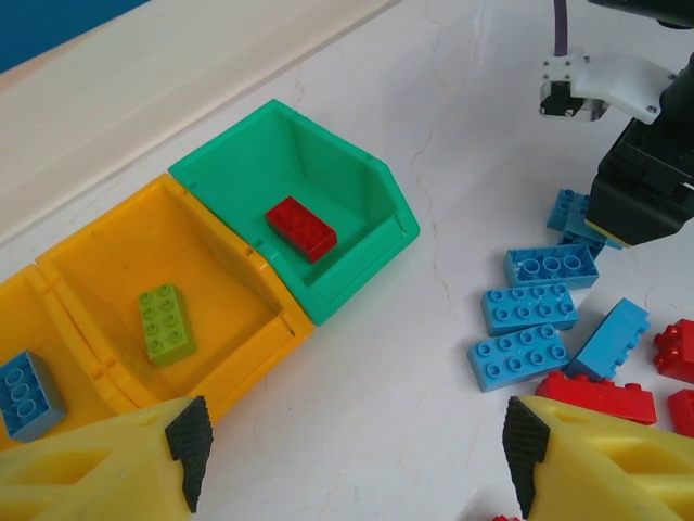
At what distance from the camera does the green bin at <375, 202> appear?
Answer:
36.6 centimetres
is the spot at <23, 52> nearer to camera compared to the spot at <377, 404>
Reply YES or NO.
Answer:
NO
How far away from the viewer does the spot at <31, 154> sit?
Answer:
43.3 centimetres
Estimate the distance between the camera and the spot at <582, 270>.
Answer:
33.9 centimetres
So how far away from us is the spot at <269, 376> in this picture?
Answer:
33.4 centimetres
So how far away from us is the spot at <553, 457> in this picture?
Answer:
7.2 centimetres
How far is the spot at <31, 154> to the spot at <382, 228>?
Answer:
37.2 centimetres
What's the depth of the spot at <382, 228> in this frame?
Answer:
34.4 centimetres
